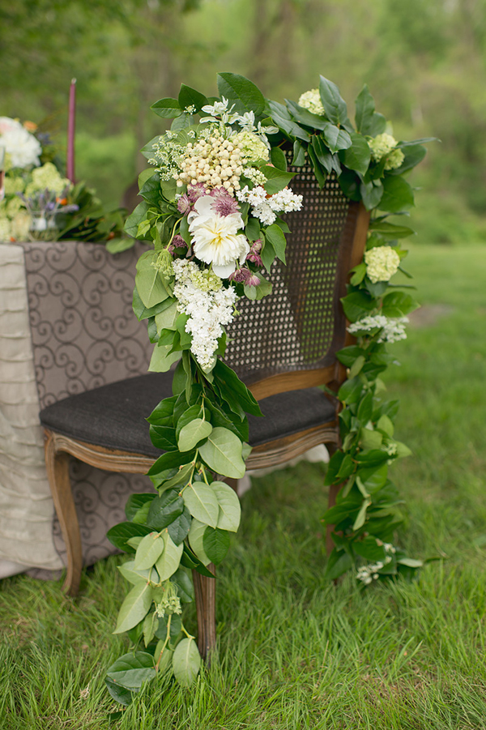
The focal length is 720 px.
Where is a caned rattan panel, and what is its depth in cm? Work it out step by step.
Position in the image: (300, 288)
Endpoints: (267, 376), (337, 181)
Span in the image = √((337 - 267)² + (376 - 181)²) = 207 px
Actual span ≈ 32.8 cm
Distance from the camera = focal length · actual span / span in the image = 720 · 32.8 / 207 = 114.1 cm
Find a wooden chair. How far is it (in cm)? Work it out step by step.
Position in the image: (255, 352)
Endpoints: (65, 587), (368, 215)
Span in the image = √((368 - 65)² + (587 - 215)²) = 480 px
Actual span ≈ 78.9 cm
Distance from the camera = focal length · actual span / span in the image = 720 · 78.9 / 480 = 118.4 cm
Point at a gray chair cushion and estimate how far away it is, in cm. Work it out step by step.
Position in the image: (142, 397)
Endpoints: (40, 416), (334, 414)
Span in the image = √((334 - 40)² + (416 - 414)²) = 294 px
Actual span ≈ 49.7 cm
Distance from the camera = focal length · actual span / span in the image = 720 · 49.7 / 294 = 121.7 cm
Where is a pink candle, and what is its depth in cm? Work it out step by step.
Position in the image: (71, 131)
Endpoints: (70, 181), (73, 78)
Span in the image = √((73 - 70)² + (181 - 78)²) = 103 px
Actual span ≈ 21.7 cm
Distance from the camera = focal length · actual span / span in the image = 720 · 21.7 / 103 = 151.7 cm
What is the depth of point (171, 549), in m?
1.025
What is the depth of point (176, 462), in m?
1.019
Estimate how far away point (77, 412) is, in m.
1.224
